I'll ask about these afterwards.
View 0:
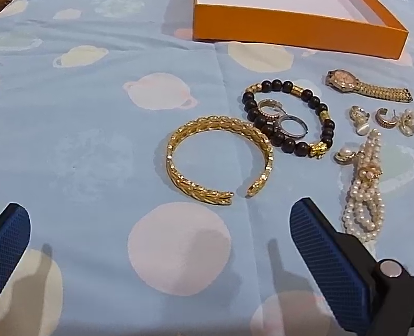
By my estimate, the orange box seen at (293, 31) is 25.0 cm from the camera.
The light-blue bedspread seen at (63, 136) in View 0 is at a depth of 18.1 cm.
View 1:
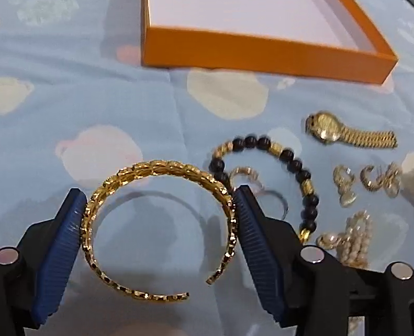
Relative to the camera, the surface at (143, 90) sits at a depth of 19.2 cm.
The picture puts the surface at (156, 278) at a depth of 14.0 cm.
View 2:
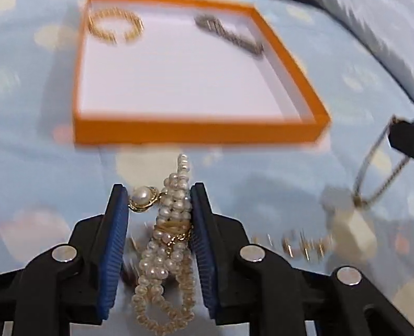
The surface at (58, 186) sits 19.6 cm from the camera.
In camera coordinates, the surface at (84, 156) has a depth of 21.5 cm.
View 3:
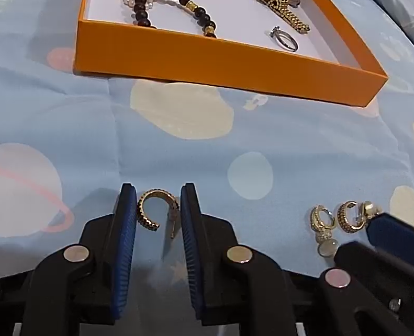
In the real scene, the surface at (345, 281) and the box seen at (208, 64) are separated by 12.7 cm, point to point.
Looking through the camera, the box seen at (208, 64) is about 16.3 cm away.
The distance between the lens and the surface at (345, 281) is 7.4 cm.
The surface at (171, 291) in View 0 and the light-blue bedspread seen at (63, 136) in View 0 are 11.3 cm apart.
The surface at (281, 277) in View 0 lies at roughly 14.1 cm from the camera.
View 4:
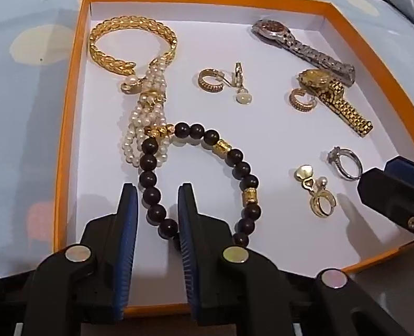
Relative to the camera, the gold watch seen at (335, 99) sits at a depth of 20.8 cm.
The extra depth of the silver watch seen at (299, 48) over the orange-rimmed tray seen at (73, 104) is 8.6 cm.
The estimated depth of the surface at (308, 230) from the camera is 15.3 cm.
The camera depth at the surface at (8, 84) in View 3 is 13.4 cm.
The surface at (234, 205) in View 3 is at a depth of 14.5 cm.
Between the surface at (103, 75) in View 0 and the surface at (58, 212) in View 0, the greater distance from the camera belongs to the surface at (103, 75) in View 0.
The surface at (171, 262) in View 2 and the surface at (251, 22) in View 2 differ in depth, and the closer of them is the surface at (171, 262) in View 2.
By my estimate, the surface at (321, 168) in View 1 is 19.2 cm from the camera.
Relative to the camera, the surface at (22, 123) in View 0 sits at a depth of 18.4 cm.
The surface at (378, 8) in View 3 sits 41.2 cm from the camera.
